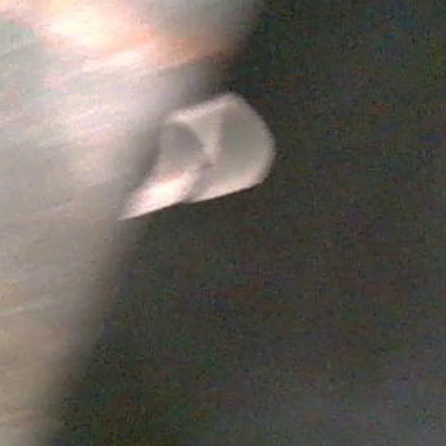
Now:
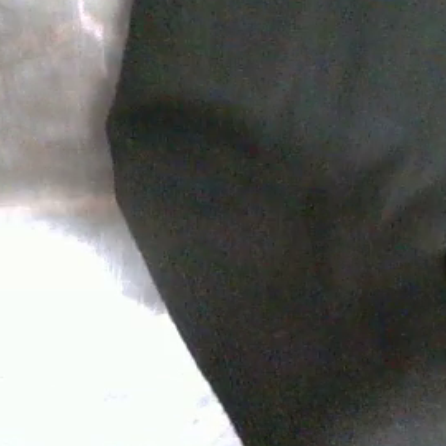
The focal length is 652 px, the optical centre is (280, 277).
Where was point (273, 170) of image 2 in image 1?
out of view
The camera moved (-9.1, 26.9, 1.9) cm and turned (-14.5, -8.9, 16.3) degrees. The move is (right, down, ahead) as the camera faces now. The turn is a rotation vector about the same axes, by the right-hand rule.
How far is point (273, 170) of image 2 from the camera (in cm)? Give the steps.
Match in image 1: out of view, so can't triangulate
Estimated depth ≈ 16.4 cm
